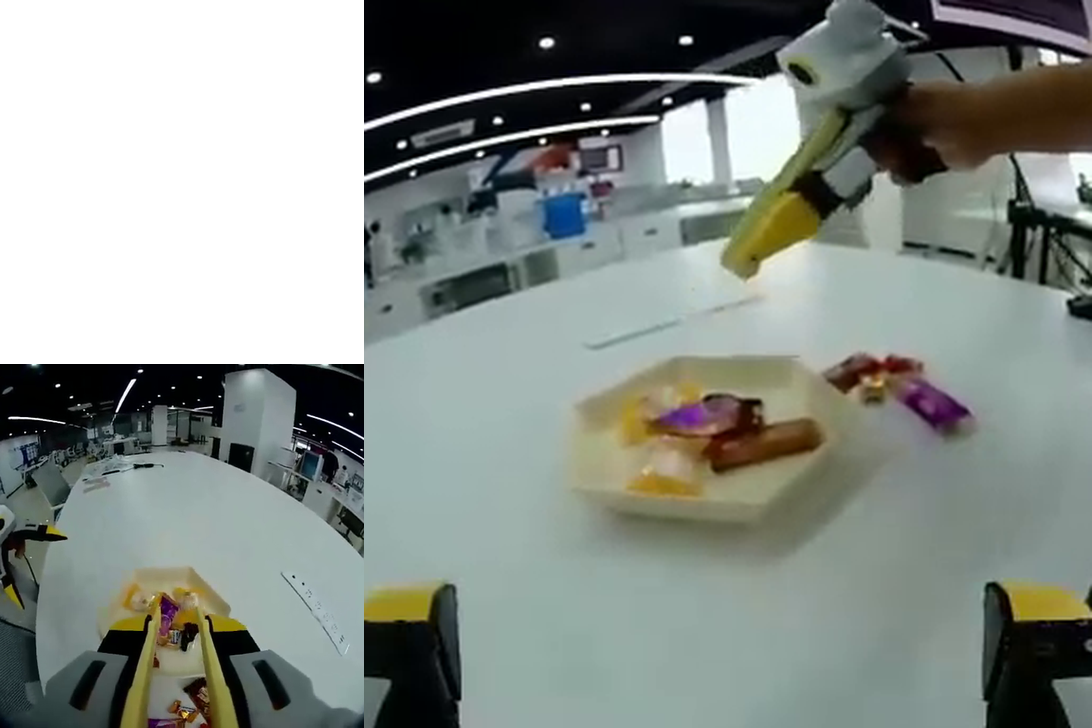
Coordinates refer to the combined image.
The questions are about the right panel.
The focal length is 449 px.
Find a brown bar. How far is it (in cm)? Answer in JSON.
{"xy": [764, 443], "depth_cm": 31.3}
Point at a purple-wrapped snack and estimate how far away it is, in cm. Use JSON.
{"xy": [699, 413], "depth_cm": 33.1}
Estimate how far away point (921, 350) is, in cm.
47.0
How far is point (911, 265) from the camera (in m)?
0.859
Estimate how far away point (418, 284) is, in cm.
188.1
